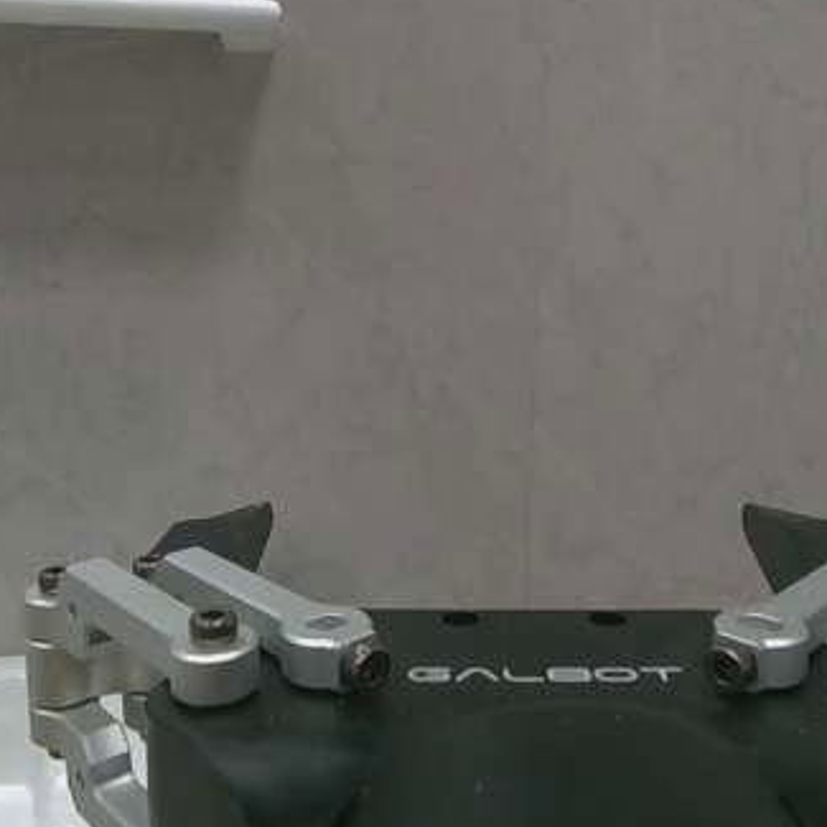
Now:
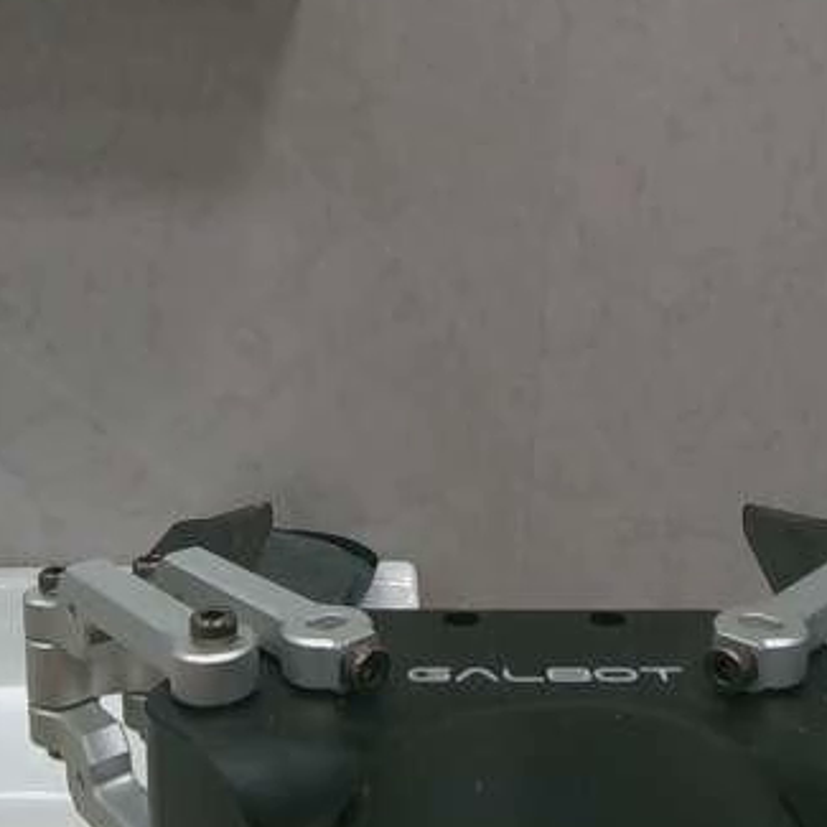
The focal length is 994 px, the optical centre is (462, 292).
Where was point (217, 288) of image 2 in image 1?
[196, 356]
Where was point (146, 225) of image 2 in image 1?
[120, 294]
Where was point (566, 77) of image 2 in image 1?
[547, 127]
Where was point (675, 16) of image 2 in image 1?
[656, 61]
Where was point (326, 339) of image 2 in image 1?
[311, 405]
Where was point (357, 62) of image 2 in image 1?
[333, 119]
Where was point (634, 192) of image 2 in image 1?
[623, 240]
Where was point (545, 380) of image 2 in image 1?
[539, 437]
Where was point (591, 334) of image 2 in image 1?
[584, 388]
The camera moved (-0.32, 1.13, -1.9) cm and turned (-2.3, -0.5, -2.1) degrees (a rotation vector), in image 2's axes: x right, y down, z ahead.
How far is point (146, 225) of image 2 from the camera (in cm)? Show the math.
Same point in image 1: (120, 294)
Lens distortion: small
Without the rotation = (120, 294) rotated by (2.3, 0.5, 2.1) degrees = (130, 242)
Parallax in y = 242 - 225 = 17 px
Pixels from centre = 242 - 292 = -50 px
Depth = (focal length · move down - pixels from centre · move ahead) / parallax = (994 · 1.13 - (-50) · (-1.9)) / 17 = (1123.22 - 95) / 17 = 1028.22 / 17 = 60.5 cm
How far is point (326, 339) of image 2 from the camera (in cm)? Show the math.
Same point in image 1: (311, 405)
Lens distortion: small
Without the rotation = (311, 405) rotated by (2.3, 0.5, 2.1) degrees = (317, 359)
Parallax in y = 359 - 339 = 20 px
Pixels from centre = 359 - 292 = 67 px
Depth = (focal length · move down - pixels from centre · move ahead) / parallax = (994 · 1.13 - 67 · (-1.9)) / 20 = (1123.22 - (-127.3)) / 20 = 1250.52 / 20 = 62.5 cm
